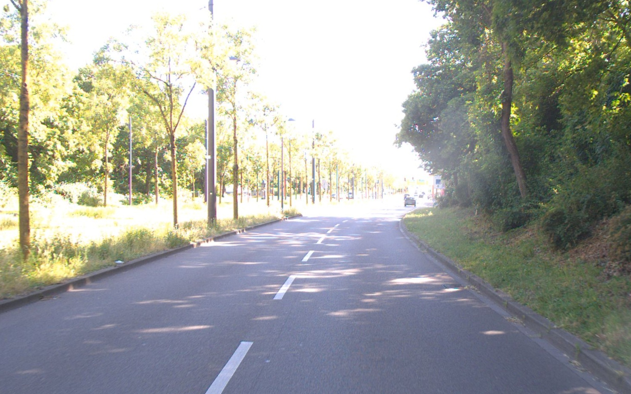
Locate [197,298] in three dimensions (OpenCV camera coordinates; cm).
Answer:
(-175, 145, 1036)

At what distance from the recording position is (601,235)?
12532 millimetres

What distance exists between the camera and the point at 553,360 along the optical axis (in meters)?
6.46

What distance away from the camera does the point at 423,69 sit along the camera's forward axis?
3872 centimetres

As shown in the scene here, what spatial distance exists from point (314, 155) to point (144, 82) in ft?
128

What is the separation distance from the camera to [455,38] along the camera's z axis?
18905mm

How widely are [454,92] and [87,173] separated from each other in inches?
1657

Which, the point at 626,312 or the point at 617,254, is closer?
the point at 626,312

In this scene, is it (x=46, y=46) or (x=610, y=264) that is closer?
(x=610, y=264)

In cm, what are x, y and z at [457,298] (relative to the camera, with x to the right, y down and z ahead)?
(221, 150, 1055)

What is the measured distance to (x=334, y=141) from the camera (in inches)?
2784

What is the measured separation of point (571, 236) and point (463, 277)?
85.7 inches

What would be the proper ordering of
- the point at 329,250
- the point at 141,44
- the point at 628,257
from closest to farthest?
1. the point at 628,257
2. the point at 329,250
3. the point at 141,44

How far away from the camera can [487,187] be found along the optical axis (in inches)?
797

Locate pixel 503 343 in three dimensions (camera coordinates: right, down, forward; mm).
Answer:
(1997, 1492, 7196)

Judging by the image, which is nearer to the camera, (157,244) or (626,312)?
(626,312)

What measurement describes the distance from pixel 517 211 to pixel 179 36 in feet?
36.8

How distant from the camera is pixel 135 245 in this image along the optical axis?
52.2 ft

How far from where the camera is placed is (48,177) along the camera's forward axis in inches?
2240

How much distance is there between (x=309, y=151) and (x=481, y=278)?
4886cm

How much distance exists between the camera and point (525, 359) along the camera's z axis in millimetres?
6529

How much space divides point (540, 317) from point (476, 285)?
3759 mm

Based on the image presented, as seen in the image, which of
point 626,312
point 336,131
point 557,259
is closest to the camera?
point 626,312
